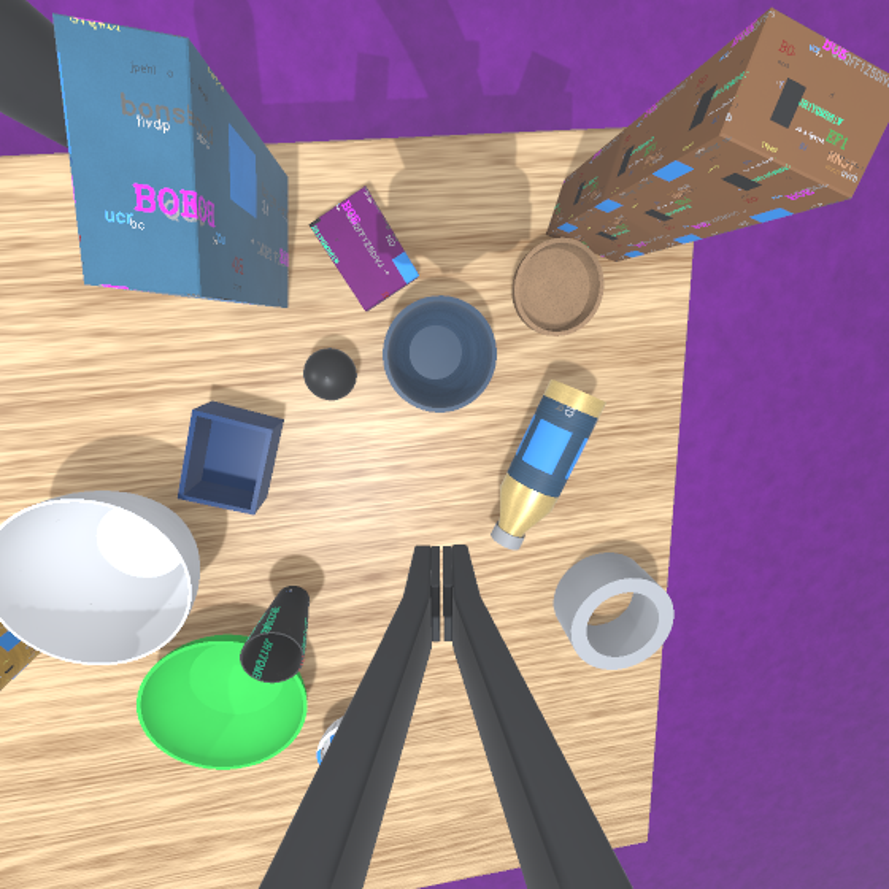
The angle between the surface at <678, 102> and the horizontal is 90°.
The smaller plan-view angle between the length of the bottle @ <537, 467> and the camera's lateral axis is 67°.
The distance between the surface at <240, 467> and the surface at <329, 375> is 12.9 cm.
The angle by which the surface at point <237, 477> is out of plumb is 90°.
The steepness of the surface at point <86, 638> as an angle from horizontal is 76°.
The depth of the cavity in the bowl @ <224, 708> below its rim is 3.6 cm.
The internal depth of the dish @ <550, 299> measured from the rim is 1.5 cm.
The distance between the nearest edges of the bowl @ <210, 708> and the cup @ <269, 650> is 1.0 cm.
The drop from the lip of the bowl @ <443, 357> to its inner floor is 4.0 cm.
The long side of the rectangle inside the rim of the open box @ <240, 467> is 6.9 cm.
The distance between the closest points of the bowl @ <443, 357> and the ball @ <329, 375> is 2.6 cm.
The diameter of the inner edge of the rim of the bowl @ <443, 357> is 8.3 cm.
